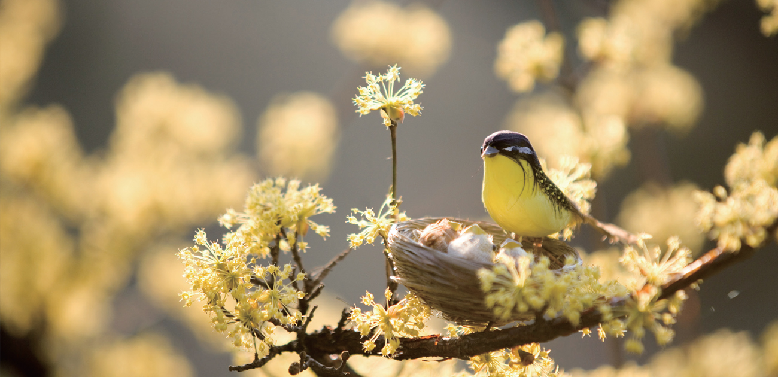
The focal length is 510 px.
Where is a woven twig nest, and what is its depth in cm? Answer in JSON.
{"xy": [456, 272], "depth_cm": 15.0}
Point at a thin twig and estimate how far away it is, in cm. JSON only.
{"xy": [394, 166], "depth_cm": 17.0}
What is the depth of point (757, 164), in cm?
15.1
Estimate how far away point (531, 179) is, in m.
0.175
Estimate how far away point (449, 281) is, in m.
0.151
